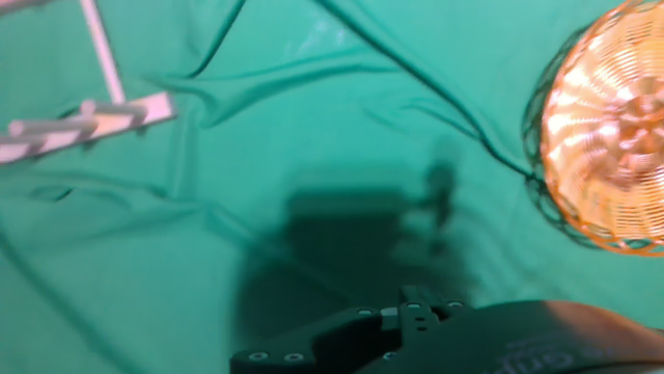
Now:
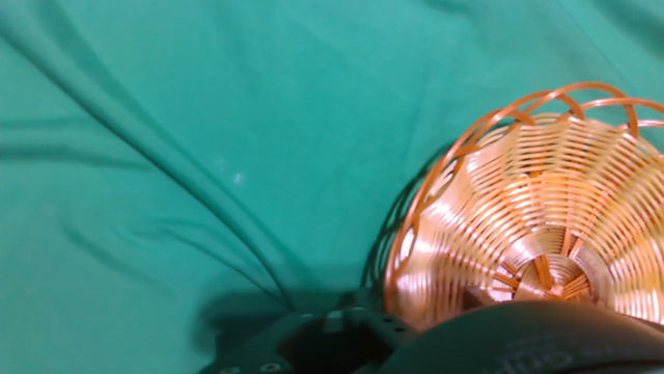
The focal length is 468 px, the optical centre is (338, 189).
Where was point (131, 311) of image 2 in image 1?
[399, 147]
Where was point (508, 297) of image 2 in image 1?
[615, 124]
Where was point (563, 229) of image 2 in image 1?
[654, 78]
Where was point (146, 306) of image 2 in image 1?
[406, 144]
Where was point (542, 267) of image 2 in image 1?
[638, 104]
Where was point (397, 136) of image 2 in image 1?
[543, 29]
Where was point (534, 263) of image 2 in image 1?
[633, 101]
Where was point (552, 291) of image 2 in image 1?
[645, 118]
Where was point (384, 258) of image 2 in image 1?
[535, 107]
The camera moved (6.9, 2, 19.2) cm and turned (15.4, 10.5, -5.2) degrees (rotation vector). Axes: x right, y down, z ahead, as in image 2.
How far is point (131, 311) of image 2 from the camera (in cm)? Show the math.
Match in image 1: (399, 147)
Lens distortion: small
With the camera's turn undone = (399, 147) rotated by (-15.4, -10.5, 5.2) degrees = (310, 276)
Disparity in x = 310 − 131 = 179 px
Pixels from centre = 310 − 338 = -28 px
Depth = (focal length × move right − pixels from centre × move ahead) / disparity = (468 × 6.9 − (-28) × 19.2) / 179 = (3229.2 − (-537.6)) / 179 = 3766.8 / 179 = 21.0 cm
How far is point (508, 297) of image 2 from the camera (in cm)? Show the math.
Match in image 1: (615, 124)
Lens distortion: small
With the camera's turn undone = (615, 124) rotated by (-15.4, -10.5, 5.2) degrees = (509, 271)
Disparity in y = 271 − 297 = -26 px
Pixels from centre = 271 − 189 = 82 px
Depth = (focal length × move down − pixels from centre × move ahead) / disparity = (468 × 2 − 82 × 19.2) / (-26) = (936 − 1574.4) / (-26) = -638.4 / (-26) = 24.6 cm
